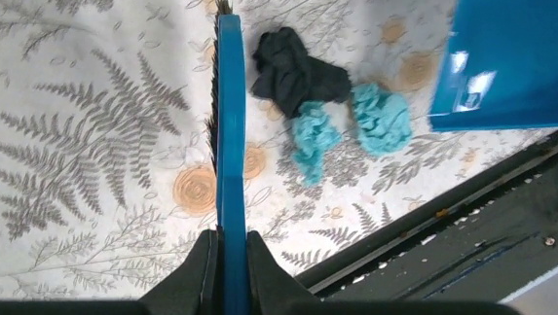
* **pixel (319, 92) z-depth:** 30 cm
* **nearest to cam (pixel (281, 64)|pixel (533, 297)):** pixel (281, 64)
* **estimated depth of pixel (334, 25):** 31 cm
* **pixel (78, 279) depth value:** 30 cm
* **pixel (169, 192) depth (from camera):** 30 cm
* **distance from camera to pixel (353, 6):** 31 cm
* **direct distance pixel (334, 25)–pixel (533, 297):** 37 cm
